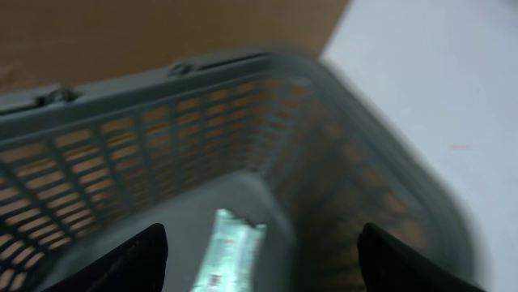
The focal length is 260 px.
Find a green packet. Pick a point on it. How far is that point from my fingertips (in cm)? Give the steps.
Where the fingertips would meet: pixel (258, 239), depth ≈ 9.5 cm
Green packet: pixel (225, 274), depth ≈ 36.2 cm
Forward = object depth − fingertip depth = 36.2 − 9.5 = 26.7 cm
Right of the fingertips ≈ -4.8 cm
Down from the fingertips ≈ 14.3 cm
Distance = √(forward² + right² + down²) = √(26.7² + (-4.8)² + 14.3²) = 30.7 cm
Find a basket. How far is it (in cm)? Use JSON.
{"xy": [235, 130], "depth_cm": 36.7}
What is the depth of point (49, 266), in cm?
33.6
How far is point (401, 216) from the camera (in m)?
0.27
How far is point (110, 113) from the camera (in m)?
0.23
